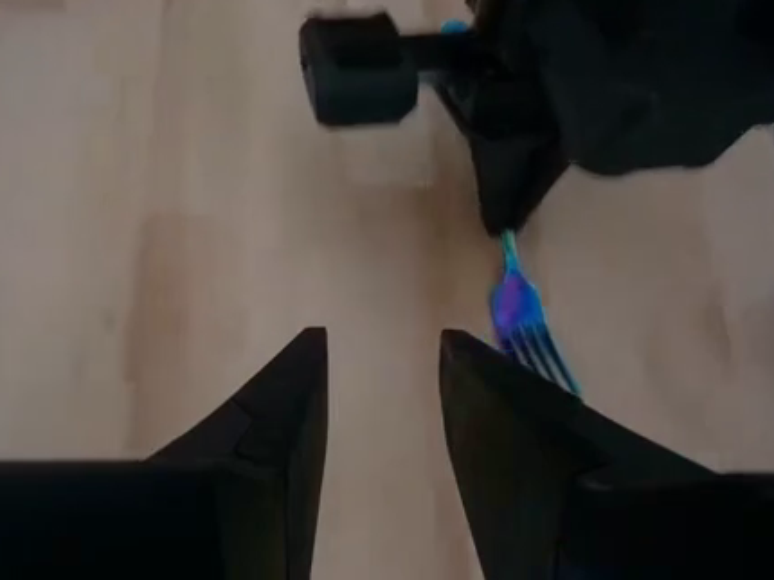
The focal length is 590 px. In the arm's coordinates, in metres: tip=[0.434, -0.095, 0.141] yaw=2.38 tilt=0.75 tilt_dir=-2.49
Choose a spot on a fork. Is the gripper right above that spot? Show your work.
Fork: at (517, 308)
Spot straight below the gripper: (323, 436)
Gap right in the image ≈ 0.088 m
Gap up in the image ≈ 0.057 m
Image right, in the arm's axes = (cos(yaw), sin(yaw)) = (cos(2.38), sin(2.38)) = (-0.724, 0.690)
Image up, in the arm's axes = (-sin(yaw), cos(yaw)) = (-0.690, -0.724)
Move = gap right · image right + gap up · image up = 0.088 · (-0.724, 0.690) + 0.057 · (-0.690, -0.724) = (-0.103, 0.019) m
Goal = tip + move = (0.434, -0.095) + (-0.103, 0.019) = (0.331, -0.076) m
Length of the move = √((-0.103)² + 0.019²) = 0.105 m
Lined up (within 0.02 m)? 0.105 ≥ 0.02, so no
